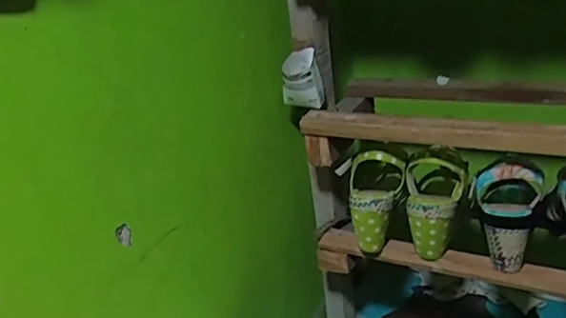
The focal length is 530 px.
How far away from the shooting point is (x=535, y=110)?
0.722m

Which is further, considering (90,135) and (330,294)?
(330,294)

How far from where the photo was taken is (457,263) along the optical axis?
70.7 cm

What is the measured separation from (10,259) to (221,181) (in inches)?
12.50

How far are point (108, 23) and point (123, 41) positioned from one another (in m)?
0.027

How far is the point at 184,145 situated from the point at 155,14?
0.168 meters

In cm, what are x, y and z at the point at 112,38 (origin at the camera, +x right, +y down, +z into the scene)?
(-17.3, -12.3, 54.3)

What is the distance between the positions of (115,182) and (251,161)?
0.261 m

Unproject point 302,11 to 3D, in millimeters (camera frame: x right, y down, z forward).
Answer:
(27, -206, 748)

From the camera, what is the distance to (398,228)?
0.839 meters

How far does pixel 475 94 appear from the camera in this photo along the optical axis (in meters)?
0.757

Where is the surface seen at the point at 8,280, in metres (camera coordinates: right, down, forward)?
(-0.239, 0.106, 0.464)

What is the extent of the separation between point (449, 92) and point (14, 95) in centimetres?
57.4

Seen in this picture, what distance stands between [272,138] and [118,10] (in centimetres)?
32.9

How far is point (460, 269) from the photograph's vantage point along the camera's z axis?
709mm

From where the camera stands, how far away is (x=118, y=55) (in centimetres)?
55.6

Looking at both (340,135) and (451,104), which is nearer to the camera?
(340,135)

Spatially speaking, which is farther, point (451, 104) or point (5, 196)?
point (451, 104)

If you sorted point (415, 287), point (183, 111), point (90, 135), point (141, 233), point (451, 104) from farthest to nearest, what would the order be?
point (415, 287) > point (451, 104) > point (183, 111) > point (141, 233) > point (90, 135)

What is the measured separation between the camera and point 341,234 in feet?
2.675

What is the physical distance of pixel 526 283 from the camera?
666 millimetres

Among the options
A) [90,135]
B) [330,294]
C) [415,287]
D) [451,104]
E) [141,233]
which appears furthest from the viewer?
[415,287]

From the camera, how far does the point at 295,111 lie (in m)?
0.799
